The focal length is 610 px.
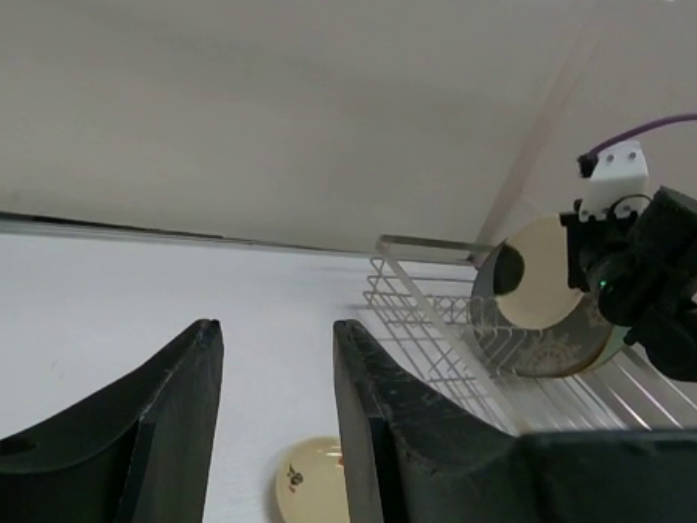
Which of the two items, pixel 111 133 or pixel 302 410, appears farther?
pixel 111 133

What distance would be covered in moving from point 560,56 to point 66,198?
0.783 metres

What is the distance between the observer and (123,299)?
678mm

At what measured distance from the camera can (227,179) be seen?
0.853m

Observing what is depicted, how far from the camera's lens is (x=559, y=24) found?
961 mm

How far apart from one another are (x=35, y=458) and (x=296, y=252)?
2.902 feet

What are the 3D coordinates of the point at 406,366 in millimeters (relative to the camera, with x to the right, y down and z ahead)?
(74, 136, 796)

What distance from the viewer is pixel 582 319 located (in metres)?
0.797

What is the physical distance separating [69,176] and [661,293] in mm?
668

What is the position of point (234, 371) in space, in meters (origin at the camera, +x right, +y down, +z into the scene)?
(-0.125, 0.120, 0.656)

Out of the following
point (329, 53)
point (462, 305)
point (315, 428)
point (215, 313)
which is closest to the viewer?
point (315, 428)

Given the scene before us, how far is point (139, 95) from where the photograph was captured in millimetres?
724

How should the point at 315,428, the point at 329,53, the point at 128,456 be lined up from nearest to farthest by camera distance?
the point at 128,456 < the point at 315,428 < the point at 329,53

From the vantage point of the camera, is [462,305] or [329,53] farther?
[462,305]

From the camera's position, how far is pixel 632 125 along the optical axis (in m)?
0.951

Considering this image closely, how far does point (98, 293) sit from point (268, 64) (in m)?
0.359

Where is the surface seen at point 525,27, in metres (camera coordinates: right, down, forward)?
(0.263, -0.351, 0.934)

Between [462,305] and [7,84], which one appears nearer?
[7,84]

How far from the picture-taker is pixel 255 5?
2.386ft

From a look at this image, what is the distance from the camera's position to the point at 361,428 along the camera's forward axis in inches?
3.57

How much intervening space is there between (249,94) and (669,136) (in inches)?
23.67

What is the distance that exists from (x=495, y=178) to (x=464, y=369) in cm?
40.6

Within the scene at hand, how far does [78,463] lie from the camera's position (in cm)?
6.0
